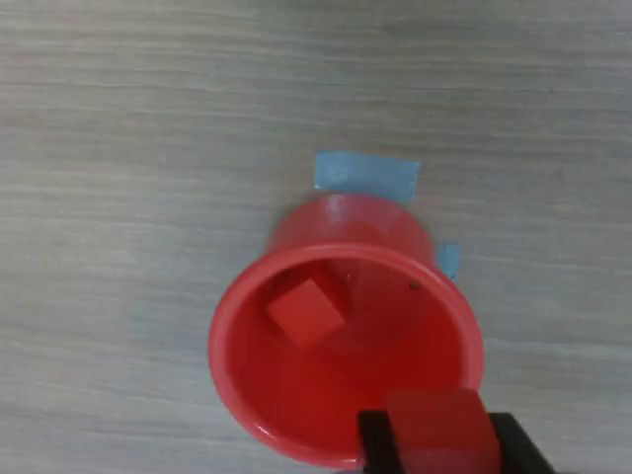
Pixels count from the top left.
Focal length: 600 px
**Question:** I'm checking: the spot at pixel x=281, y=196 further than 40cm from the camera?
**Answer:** no

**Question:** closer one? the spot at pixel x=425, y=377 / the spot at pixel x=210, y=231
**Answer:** the spot at pixel x=425, y=377

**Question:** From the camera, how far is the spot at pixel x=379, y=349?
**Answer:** 27.7cm

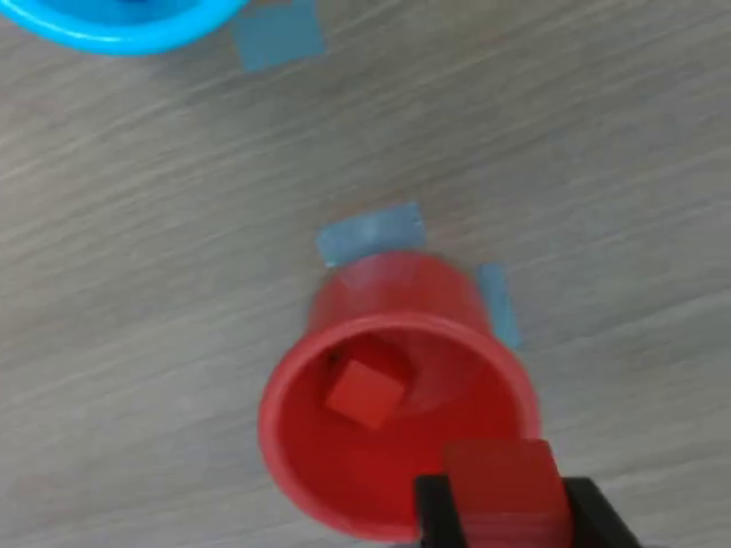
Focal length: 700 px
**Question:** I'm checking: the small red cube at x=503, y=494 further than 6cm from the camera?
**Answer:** yes

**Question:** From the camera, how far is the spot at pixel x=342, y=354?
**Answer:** 29.1cm

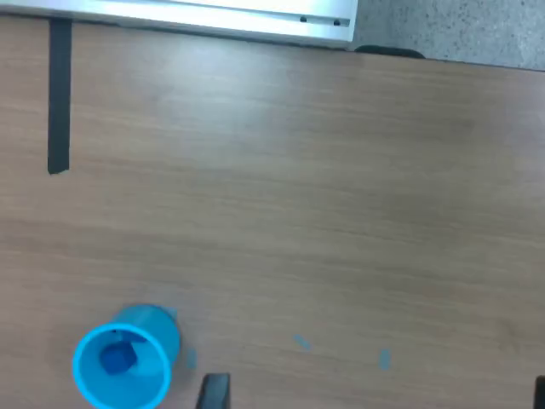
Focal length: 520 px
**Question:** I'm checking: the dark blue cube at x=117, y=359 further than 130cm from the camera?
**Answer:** no

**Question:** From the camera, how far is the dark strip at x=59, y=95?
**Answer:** 54.6cm

